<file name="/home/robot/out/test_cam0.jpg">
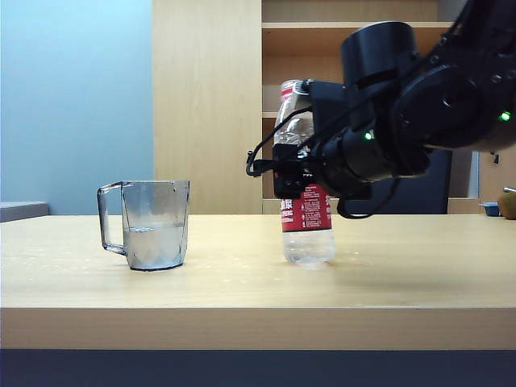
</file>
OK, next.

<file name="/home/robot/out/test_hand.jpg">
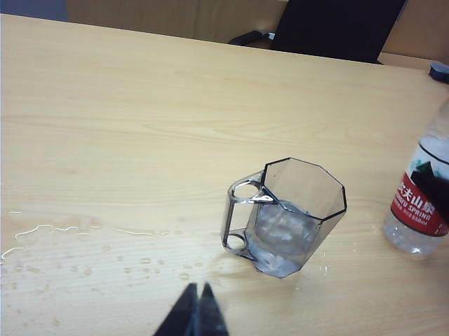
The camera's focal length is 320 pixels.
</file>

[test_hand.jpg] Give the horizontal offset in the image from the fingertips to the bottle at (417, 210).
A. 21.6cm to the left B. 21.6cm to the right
B
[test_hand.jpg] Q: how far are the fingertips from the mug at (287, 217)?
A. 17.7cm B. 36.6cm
A
